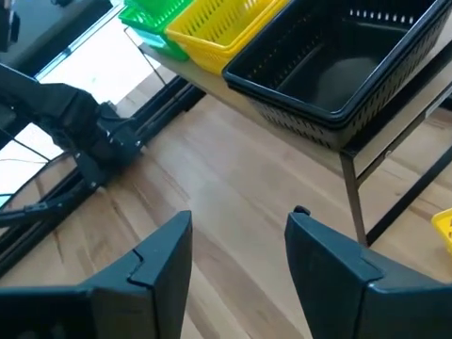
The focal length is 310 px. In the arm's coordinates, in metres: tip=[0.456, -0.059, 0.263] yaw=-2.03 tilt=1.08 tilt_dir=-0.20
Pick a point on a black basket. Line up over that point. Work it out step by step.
Black basket: pixel (326, 64)
Spot straight below the gripper: (340, 337)
Error right in the picture: about 0.059 m (as if seen from straight overhead; perspective puts the point's pixel left of the landing spot)
Error up in the picture: about 0.204 m
Picture right, in the arm's axes = (cos(yaw), sin(yaw)) = (cos(-2.03), sin(-2.03)) = (-0.443, -0.896)
Picture up, in the arm's axes = (-sin(yaw), cos(yaw)) = (0.896, -0.443)
Move = error right * picture right + error up * picture up = 0.059 * (-0.443, -0.896) + 0.204 * (0.896, -0.443) = (0.157, -0.143) m
Target = tip + move = (0.456, -0.059) + (0.157, -0.143) = (0.613, -0.202) m
Length of the move = sqrt(0.157^2 + (-0.143)^2) = 0.212 m
Lined up before the move (within 0.02 m)? 0.212 >= 0.02, so no
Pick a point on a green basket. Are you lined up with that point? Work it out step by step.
Green basket: pixel (148, 24)
Spot straight below the gripper: (340, 337)
Error right in the picture: about -0.122 m
Error up in the picture: about 0.326 m
Picture right, in the arm's axes = (cos(yaw), sin(yaw)) = (cos(-2.03), sin(-2.03)) = (-0.443, -0.896)
Picture up, in the arm's axes = (-sin(yaw), cos(yaw)) = (0.896, -0.443)
Move = error right * picture right + error up * picture up = -0.122 * (-0.443, -0.896) + 0.326 * (0.896, -0.443) = (0.346, -0.035) m
Target = tip + move = (0.456, -0.059) + (0.346, -0.035) = (0.802, -0.094) m
Length of the move = sqrt(0.346^2 + (-0.035)^2) = 0.348 m
Lined up (within 0.02 m)? 0.348 >= 0.02, so no
